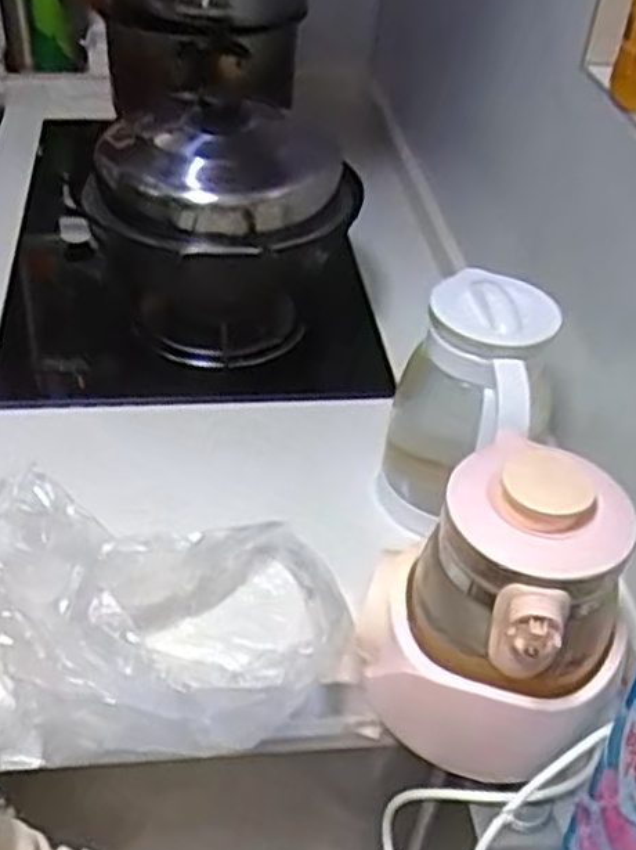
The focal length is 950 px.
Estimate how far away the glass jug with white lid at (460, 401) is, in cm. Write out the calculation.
Opposite edges: (485, 270), (420, 534)
True span ≈ 22.6 cm
Span in pixels = √((485 - 420)² + (534 - 270)²) = 272 px
Distance from the camera = focal length × true span / span in pixels = 950 × 22.6 / 272 = 78.9 cm
